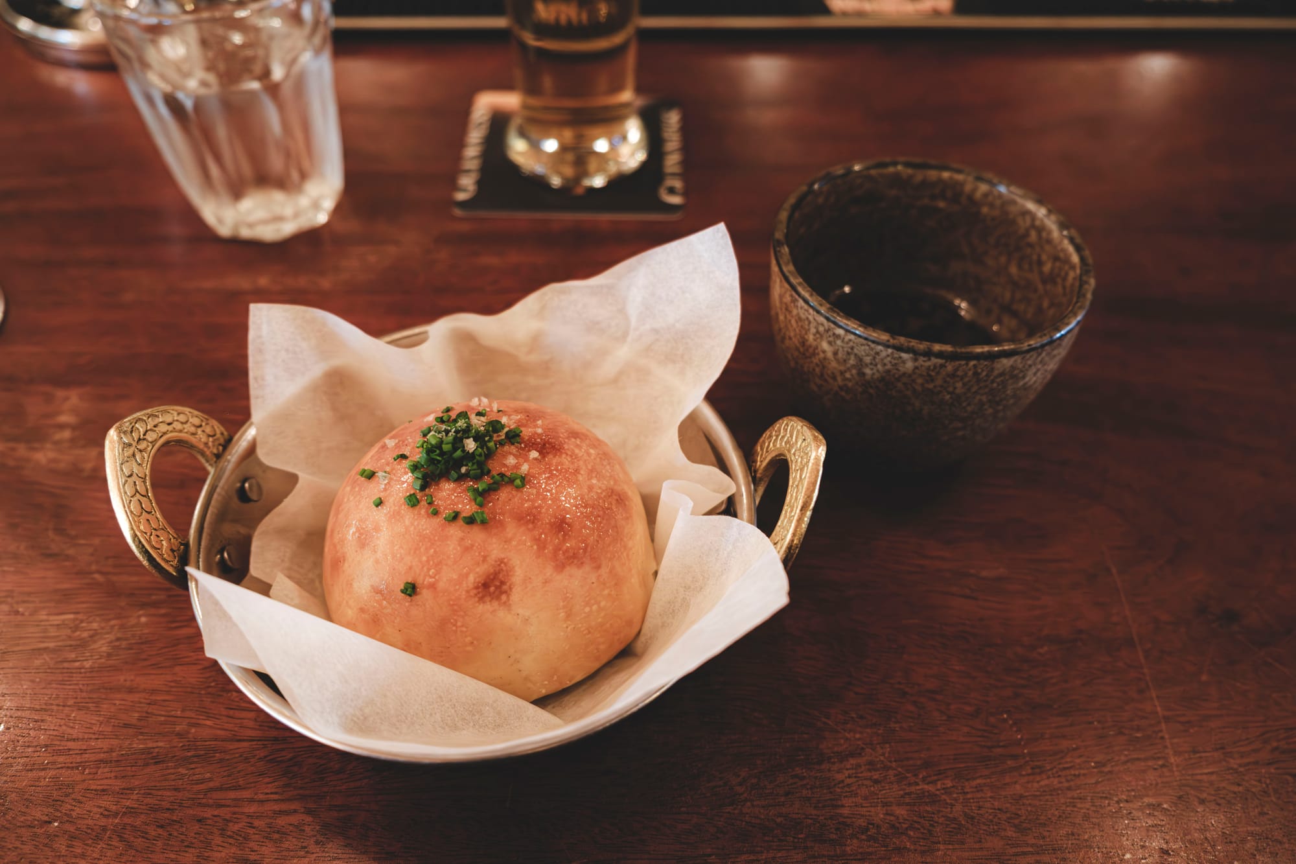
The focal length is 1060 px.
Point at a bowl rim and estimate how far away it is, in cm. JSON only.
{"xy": [914, 343], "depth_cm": 29.4}
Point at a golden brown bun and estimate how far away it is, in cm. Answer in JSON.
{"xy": [503, 564], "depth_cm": 27.4}
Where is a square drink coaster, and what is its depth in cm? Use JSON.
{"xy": [536, 199], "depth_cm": 46.9}
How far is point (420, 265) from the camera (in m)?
0.434
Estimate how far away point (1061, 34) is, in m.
0.578
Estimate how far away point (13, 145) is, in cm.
48.6
